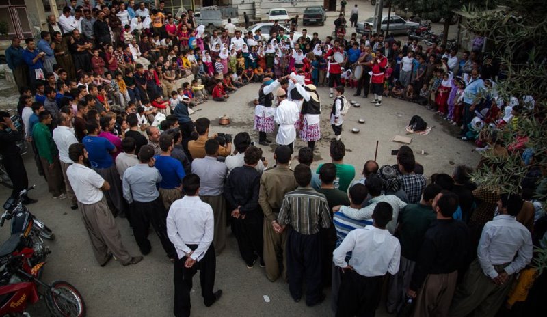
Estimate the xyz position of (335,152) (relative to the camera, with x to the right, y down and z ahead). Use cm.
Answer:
(83, -9, 484)

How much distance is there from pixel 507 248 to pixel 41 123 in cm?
691

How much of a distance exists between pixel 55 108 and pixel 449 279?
7628mm

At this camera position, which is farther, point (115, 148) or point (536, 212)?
point (115, 148)

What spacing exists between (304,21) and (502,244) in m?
24.7

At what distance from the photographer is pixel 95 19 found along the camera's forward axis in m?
11.6

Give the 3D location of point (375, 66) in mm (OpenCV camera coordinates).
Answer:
(3277, -2948, 11625)

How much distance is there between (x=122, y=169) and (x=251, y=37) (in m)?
11.3

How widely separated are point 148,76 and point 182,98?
4.32 feet

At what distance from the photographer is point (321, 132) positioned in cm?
982

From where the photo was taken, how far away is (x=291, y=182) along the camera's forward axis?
14.4 feet

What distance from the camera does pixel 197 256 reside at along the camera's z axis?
3.82 metres

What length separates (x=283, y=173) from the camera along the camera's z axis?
4.41 meters

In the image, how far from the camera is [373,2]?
33844mm

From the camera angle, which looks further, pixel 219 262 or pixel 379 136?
pixel 379 136

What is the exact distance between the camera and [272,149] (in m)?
8.90

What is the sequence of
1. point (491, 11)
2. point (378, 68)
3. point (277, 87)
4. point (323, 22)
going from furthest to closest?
point (323, 22) > point (378, 68) > point (277, 87) > point (491, 11)

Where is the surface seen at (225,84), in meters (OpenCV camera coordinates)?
(-1.74, -2.67, 13.07)

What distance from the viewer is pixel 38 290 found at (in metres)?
4.92

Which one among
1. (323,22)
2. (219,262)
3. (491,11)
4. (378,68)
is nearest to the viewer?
(491,11)

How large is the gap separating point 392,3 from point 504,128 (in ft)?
49.0

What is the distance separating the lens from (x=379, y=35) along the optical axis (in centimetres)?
1420

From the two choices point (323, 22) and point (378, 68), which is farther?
point (323, 22)
